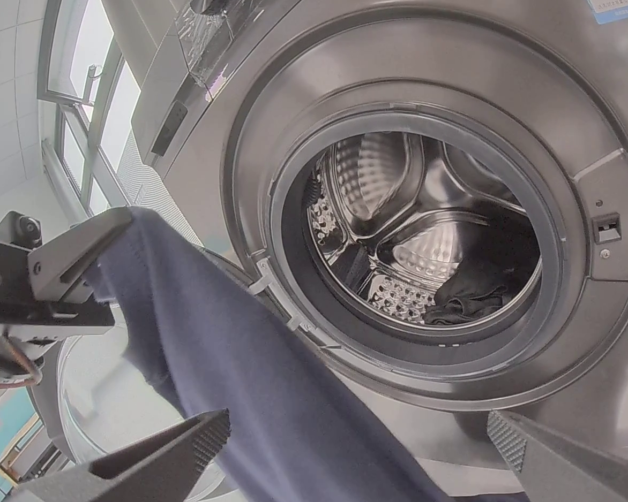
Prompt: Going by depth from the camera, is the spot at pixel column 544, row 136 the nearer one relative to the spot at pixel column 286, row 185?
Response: Yes

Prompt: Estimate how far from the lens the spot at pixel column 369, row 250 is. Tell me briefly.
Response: About 641mm from the camera.

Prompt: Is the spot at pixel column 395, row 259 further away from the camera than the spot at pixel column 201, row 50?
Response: Yes

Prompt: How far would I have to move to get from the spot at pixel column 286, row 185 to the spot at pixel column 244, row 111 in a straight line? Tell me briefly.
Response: I'd say 87mm.

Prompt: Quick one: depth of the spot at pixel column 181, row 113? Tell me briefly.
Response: The depth is 307mm.

